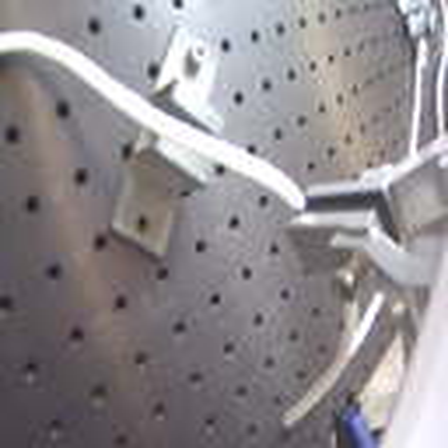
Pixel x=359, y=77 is 0 mm above the work surface.
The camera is 164 mm above the work surface.
